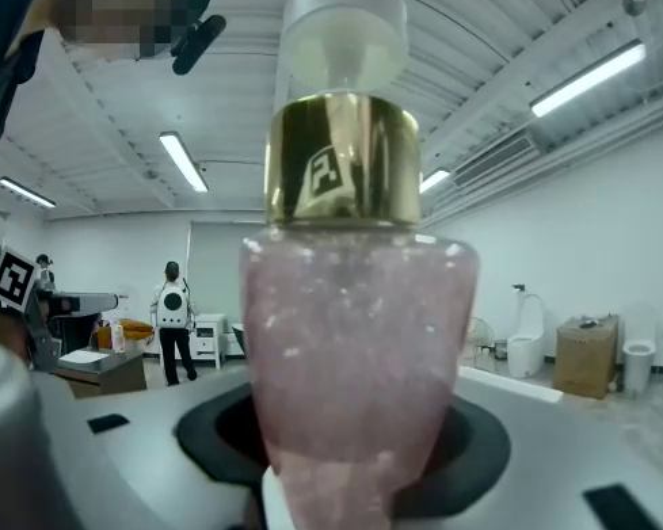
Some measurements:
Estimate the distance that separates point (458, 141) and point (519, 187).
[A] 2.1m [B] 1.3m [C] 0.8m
B

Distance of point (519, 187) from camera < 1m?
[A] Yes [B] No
B

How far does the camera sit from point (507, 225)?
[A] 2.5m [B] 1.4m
A

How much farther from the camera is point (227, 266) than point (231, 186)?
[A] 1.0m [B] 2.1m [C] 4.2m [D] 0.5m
D

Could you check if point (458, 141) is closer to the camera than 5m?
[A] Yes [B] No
A

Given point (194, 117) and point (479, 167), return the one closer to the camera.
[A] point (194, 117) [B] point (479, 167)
A

